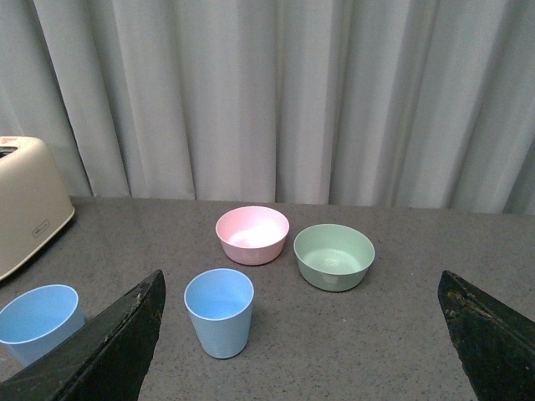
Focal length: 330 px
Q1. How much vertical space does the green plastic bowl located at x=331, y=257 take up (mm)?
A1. 46 mm

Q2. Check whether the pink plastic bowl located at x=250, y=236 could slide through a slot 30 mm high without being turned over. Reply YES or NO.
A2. NO

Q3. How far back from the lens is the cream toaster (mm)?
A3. 532 mm

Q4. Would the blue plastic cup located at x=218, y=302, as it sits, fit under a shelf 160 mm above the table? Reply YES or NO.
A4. YES

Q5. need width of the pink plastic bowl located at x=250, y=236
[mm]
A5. 113 mm

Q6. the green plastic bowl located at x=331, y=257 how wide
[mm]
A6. 116 mm

